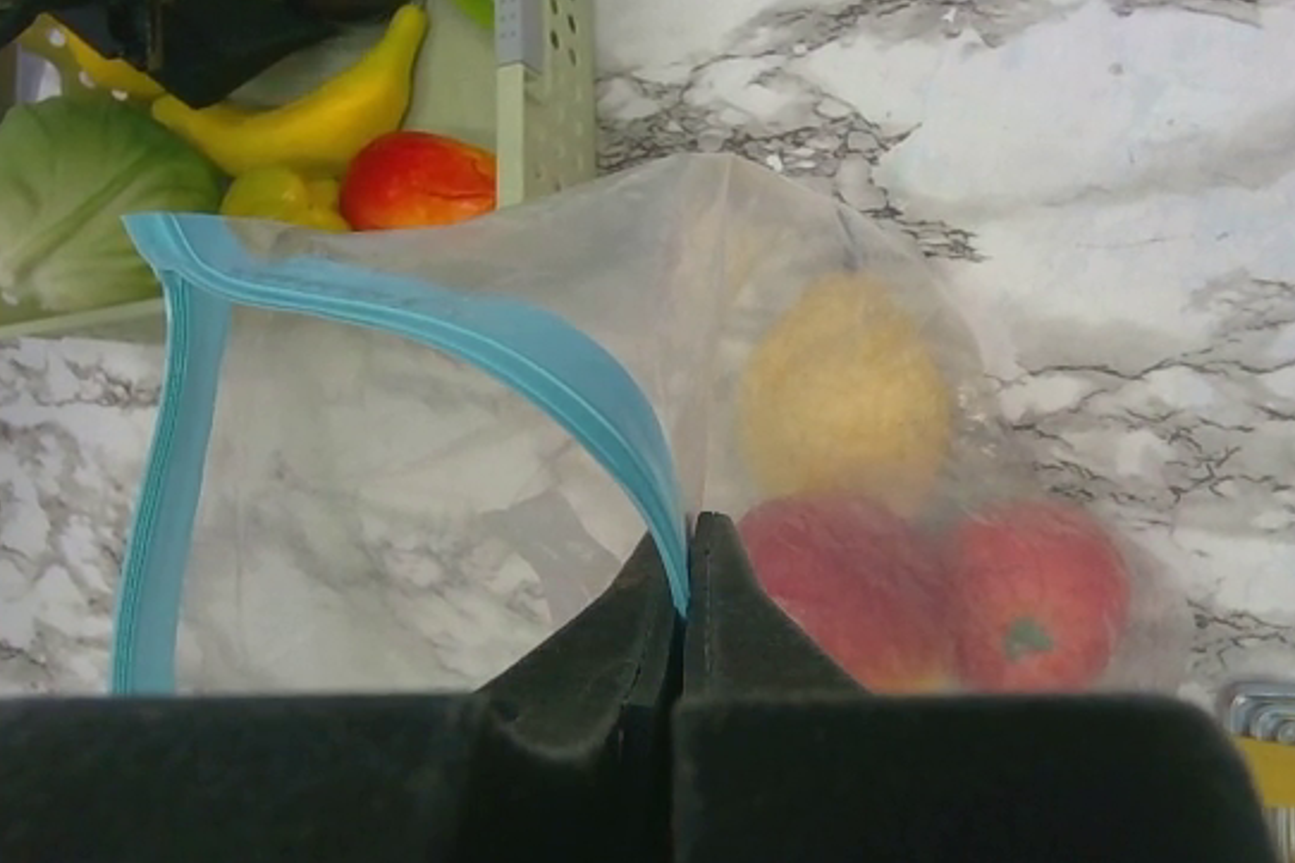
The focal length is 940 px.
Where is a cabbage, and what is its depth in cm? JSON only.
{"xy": [68, 166], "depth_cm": 39.1}
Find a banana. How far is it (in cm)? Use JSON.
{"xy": [328, 125], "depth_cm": 41.4}
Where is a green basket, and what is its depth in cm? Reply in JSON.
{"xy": [514, 89], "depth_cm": 32.2}
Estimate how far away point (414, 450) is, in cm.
42.4
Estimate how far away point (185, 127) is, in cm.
42.6
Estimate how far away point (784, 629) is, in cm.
9.6
